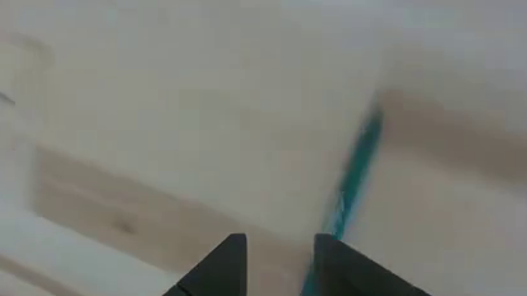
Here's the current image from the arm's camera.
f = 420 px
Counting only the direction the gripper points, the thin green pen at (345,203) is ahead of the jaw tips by 7 centimeters.
